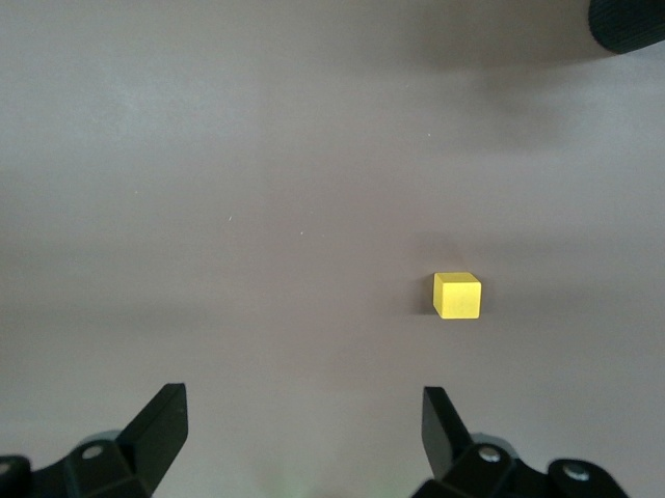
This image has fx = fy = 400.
The z-distance from the camera to point (310, 194) is 53.8 centimeters.
The direct distance between point (310, 194) and point (33, 171) works out to 37.5 centimeters.
The photo places point (88, 449) at a depth of 10.7 centimeters.
Point (141, 454) appears at a camera distance of 11.6 centimeters.
The estimated depth of point (33, 171) from the camera is 53.8 centimeters.
The scene depth at point (480, 304) is 57.0 centimeters.
Measured from the camera, point (446, 278) is 53.5 centimeters away.
